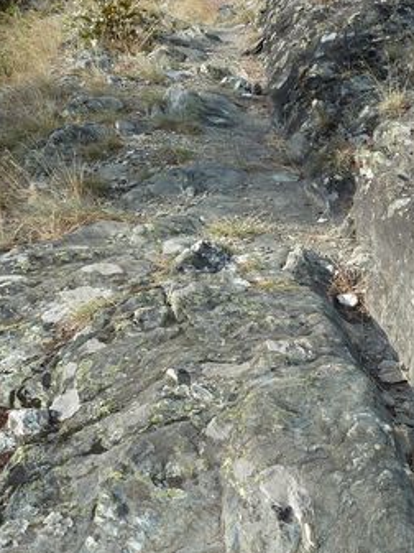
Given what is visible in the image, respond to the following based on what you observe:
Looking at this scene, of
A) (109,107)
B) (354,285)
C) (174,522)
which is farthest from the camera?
(109,107)

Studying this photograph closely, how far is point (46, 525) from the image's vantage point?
276 centimetres

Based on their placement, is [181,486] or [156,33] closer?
[181,486]

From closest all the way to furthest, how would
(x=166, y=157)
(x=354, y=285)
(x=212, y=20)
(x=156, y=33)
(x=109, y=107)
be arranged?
1. (x=354, y=285)
2. (x=166, y=157)
3. (x=109, y=107)
4. (x=156, y=33)
5. (x=212, y=20)

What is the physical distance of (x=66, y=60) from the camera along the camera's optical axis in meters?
8.77

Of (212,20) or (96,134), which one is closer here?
(96,134)

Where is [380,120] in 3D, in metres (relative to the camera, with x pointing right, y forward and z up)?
(1.41, 5.58, 1.26)

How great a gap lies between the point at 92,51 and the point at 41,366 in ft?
20.0

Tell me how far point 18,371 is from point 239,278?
130 centimetres

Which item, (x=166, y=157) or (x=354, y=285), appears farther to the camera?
(x=166, y=157)

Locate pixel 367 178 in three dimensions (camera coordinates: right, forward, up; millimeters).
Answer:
(1147, 4902, 695)

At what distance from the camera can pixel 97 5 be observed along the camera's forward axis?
31.7 feet

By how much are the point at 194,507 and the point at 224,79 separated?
21.0 feet

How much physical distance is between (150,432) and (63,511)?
47 cm

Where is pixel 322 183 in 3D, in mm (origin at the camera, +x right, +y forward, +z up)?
(931, 5516, 739)

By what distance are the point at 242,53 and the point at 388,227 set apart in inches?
232

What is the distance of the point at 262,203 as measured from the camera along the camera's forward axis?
5477 mm

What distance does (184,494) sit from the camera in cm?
278

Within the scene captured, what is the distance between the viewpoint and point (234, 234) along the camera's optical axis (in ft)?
15.8

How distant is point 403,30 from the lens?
6.95 metres

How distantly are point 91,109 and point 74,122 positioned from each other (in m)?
0.34

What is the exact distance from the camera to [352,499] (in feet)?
8.42

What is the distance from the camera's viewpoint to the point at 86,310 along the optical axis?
392cm
